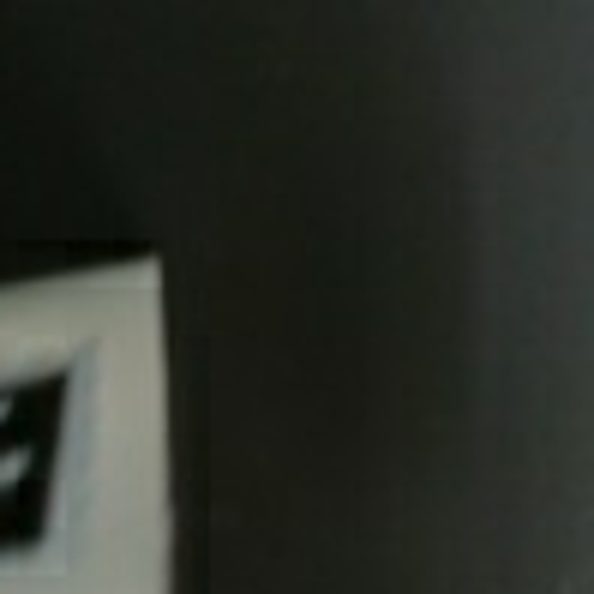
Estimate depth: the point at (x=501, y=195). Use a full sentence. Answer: The point at (x=501, y=195) has a depth from the camera of 0.103 m.
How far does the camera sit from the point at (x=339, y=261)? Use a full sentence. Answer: The point at (x=339, y=261) is at a depth of 0.102 m.
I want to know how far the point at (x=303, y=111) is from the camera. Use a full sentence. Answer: The camera is separated from the point at (x=303, y=111) by 0.099 m.
